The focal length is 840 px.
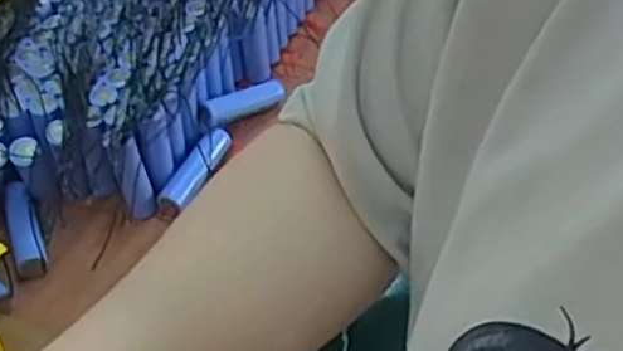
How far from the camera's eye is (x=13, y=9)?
1.811ft

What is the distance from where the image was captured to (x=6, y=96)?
1.637 feet

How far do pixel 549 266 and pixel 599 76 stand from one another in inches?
2.11

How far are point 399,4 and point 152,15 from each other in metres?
0.280

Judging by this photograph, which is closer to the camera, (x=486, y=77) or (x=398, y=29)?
(x=486, y=77)

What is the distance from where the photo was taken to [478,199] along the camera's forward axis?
0.274 m

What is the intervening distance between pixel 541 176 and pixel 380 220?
13.4 centimetres

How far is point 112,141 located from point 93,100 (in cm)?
4.2

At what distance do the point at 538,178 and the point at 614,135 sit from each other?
0.091 feet

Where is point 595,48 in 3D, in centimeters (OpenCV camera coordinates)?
(7.7, -3.5, 23.5)

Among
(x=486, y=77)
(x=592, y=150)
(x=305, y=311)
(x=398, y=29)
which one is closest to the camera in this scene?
(x=592, y=150)

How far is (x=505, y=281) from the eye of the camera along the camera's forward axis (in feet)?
0.833

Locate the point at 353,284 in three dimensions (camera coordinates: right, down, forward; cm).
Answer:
(1.8, 4.9, 38.6)

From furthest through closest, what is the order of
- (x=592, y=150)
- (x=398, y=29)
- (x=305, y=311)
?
(x=305, y=311), (x=398, y=29), (x=592, y=150)

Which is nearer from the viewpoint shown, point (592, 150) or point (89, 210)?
point (592, 150)

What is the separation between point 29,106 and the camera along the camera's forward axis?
49.9 cm

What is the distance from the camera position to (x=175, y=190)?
52.1 centimetres

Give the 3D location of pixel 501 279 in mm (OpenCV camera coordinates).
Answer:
(55, 30, 255)

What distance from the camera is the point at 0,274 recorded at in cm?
46.7

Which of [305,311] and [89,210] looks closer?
[305,311]

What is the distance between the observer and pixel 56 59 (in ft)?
1.725

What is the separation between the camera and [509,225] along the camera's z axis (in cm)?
25.7

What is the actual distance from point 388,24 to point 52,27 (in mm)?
303
